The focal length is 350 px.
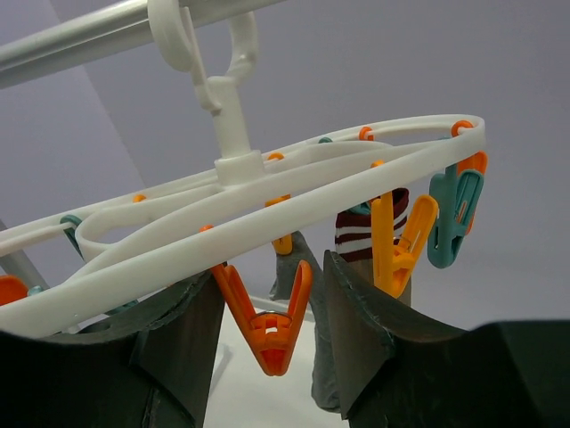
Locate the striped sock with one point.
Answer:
[357, 236]

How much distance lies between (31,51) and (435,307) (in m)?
0.540

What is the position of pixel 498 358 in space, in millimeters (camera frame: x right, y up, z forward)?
(20, -13, 33)

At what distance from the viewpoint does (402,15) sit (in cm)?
35.0

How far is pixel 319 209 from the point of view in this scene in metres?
0.124

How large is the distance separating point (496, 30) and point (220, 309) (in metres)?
0.354

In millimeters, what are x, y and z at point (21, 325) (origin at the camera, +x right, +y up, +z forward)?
(-69, -28, 90)

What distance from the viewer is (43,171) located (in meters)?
0.569

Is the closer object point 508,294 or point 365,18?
point 365,18

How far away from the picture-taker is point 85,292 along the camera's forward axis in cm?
9.3

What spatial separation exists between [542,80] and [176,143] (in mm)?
501

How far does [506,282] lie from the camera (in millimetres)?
446

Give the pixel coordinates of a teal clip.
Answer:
(454, 218)

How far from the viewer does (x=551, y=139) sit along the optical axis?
33.9 cm

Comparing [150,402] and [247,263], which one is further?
[247,263]

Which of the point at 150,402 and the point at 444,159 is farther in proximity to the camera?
the point at 444,159

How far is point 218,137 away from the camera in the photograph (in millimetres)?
159

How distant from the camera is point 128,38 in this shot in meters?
0.165

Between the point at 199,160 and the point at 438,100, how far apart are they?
1.249 feet
